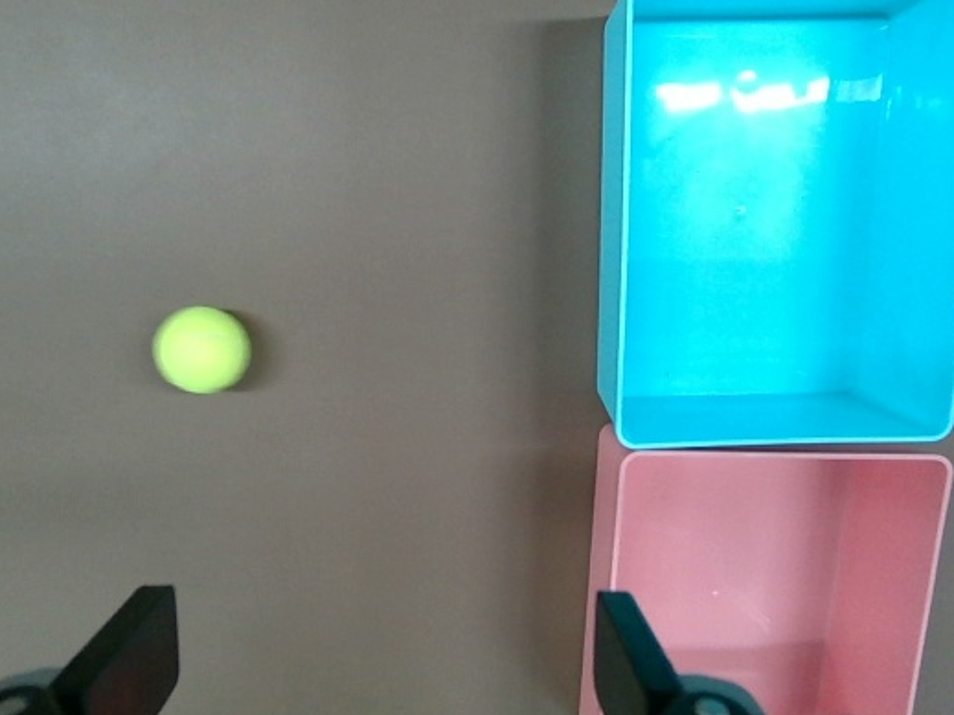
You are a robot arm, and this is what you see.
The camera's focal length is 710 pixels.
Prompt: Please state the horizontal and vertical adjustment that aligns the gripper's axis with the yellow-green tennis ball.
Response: left 0.163 meters, up 0.020 meters

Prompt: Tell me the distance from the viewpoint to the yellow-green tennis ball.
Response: 0.529 meters

